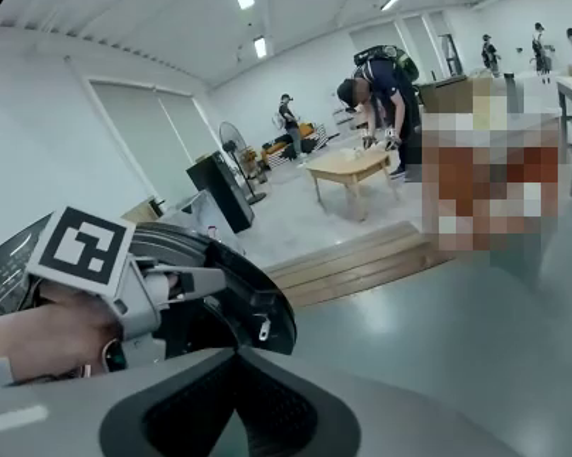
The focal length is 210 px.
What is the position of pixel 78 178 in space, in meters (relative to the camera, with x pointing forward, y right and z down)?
(1.111, -1.477, -0.406)

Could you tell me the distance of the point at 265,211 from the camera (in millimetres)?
3135

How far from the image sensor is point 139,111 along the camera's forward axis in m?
2.337

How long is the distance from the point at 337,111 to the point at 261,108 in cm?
190.1

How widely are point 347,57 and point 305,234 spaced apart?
5.114 meters

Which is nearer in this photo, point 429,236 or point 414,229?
point 429,236

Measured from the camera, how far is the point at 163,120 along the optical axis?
290.4 cm

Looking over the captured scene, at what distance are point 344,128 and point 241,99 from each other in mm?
2690

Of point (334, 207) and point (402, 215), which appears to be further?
point (334, 207)

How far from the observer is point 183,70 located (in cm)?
352.1

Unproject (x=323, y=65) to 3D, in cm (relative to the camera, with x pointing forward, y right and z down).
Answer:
(470.3, 105.4, -393.5)

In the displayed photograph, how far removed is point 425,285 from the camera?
2.610 ft

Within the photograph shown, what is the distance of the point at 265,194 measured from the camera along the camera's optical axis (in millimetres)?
3847

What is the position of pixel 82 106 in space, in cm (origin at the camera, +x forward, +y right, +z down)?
(126.1, -172.6, -116.1)

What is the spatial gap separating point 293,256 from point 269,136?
452.7 cm

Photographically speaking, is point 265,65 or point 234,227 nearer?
point 234,227

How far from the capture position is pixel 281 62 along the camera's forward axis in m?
4.707

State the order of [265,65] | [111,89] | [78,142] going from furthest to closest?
[265,65]
[111,89]
[78,142]

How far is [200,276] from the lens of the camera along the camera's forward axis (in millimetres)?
198

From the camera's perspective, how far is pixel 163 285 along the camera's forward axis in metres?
0.163

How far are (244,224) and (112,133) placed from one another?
1850 millimetres

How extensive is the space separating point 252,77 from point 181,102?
6.653 ft

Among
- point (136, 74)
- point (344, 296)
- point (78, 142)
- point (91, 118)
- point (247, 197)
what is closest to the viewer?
point (344, 296)
